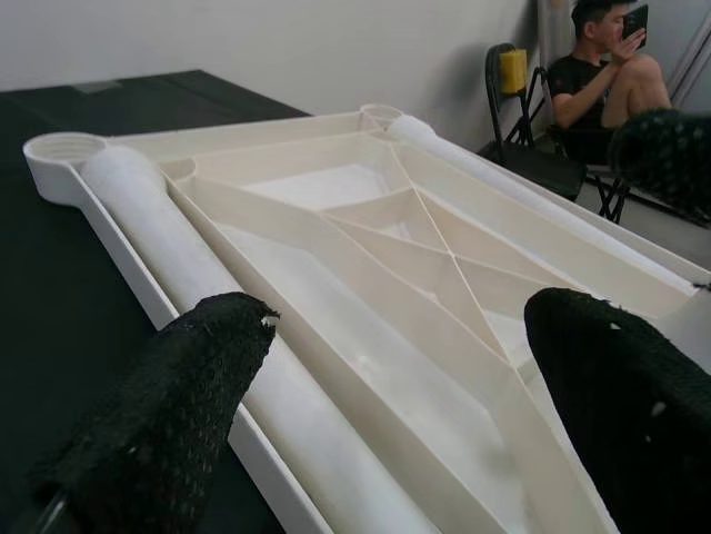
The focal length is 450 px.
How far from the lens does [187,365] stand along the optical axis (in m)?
0.069

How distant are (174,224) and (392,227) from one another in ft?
0.571

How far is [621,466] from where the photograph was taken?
2.66 inches

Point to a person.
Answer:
[593, 79]

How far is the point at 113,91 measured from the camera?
58.3cm

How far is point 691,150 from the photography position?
0.313ft

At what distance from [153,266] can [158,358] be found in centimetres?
20.7

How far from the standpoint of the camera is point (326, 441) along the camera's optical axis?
175 mm

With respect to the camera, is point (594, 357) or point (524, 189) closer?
point (594, 357)

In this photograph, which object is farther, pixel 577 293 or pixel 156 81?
pixel 156 81

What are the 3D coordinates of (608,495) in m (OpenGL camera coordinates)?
(0.040, -0.036, -0.071)

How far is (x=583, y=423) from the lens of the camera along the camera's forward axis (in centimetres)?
7.8

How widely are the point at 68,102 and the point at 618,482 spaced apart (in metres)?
0.636

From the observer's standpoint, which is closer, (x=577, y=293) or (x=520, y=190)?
(x=577, y=293)

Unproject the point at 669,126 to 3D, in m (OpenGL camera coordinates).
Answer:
(0.069, 0.031, -0.098)

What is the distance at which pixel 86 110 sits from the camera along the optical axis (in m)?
0.520

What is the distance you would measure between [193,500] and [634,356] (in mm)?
70

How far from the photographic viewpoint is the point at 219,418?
0.251ft
